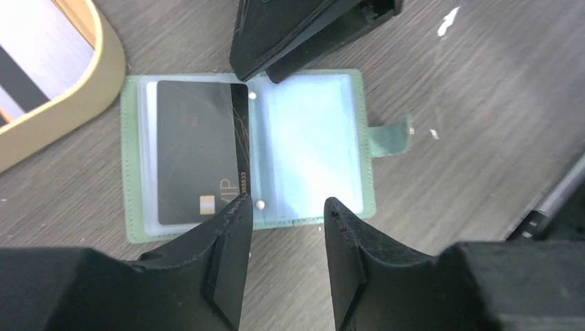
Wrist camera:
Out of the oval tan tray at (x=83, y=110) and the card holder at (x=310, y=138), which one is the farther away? the card holder
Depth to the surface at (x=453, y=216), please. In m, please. about 0.218 metres
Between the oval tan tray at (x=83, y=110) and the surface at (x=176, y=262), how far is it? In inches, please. about 5.5 inches
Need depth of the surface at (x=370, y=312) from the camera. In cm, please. about 6.6 centimetres
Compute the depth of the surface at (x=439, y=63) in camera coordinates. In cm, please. about 22.5 centimetres
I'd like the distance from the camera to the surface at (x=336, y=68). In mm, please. about 210 millimetres
